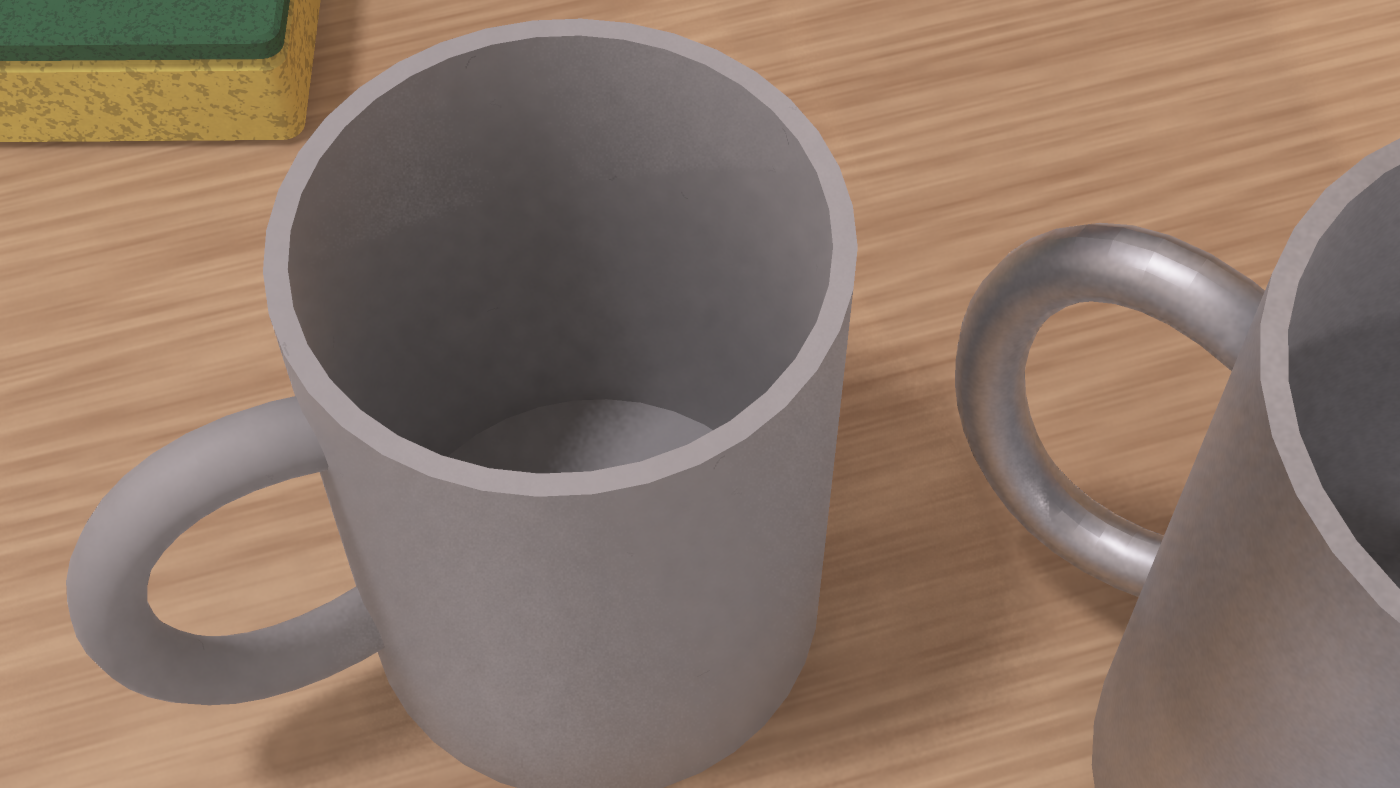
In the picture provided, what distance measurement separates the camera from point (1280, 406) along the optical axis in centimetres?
21.2

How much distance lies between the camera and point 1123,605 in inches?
12.66

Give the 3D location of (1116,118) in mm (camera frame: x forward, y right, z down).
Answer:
(376, 79, -52)

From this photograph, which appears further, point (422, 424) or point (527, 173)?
point (422, 424)

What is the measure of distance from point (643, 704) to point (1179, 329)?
9.0 cm

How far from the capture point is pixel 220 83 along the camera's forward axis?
357mm

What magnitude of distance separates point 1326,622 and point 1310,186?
0.175m

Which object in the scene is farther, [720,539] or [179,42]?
[179,42]

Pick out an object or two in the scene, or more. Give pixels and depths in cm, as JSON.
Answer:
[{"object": "mug", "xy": [1253, 526], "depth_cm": 22.0}]

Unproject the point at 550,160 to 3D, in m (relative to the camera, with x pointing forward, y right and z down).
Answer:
(0.284, -0.021, -0.033)

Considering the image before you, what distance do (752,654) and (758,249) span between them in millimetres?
57

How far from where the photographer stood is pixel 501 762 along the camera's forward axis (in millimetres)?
298

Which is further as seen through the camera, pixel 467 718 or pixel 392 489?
pixel 467 718

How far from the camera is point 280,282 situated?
241 mm

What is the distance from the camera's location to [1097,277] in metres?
0.245

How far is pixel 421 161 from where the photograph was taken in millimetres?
272

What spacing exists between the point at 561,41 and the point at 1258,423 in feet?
0.343

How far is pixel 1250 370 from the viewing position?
0.722 ft
